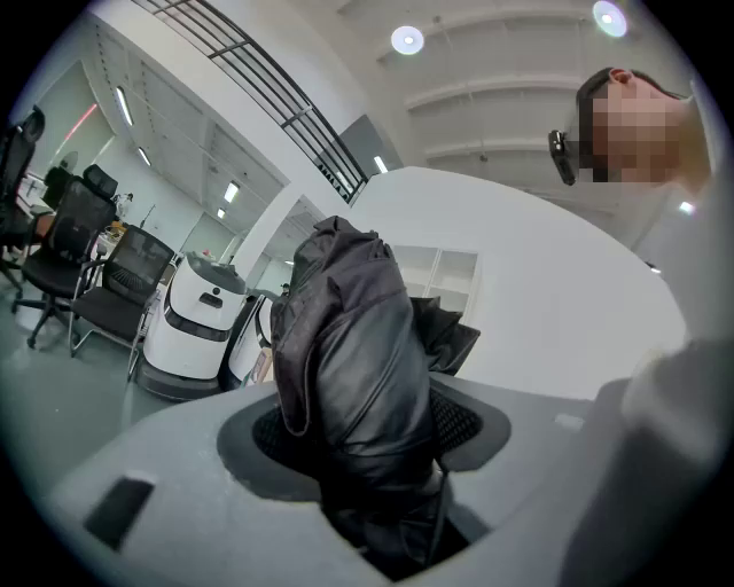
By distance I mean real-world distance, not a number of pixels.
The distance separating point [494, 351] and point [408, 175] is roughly 261 cm.
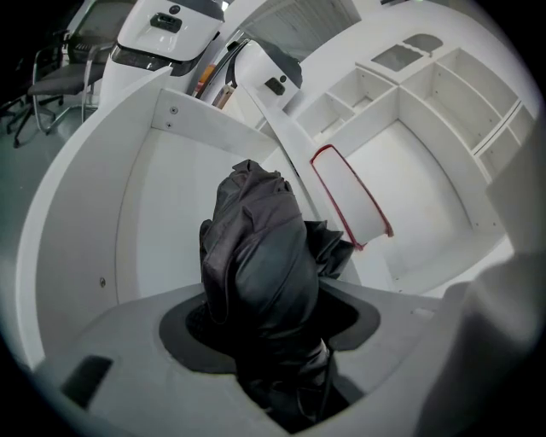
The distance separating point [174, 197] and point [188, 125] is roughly 16 cm.
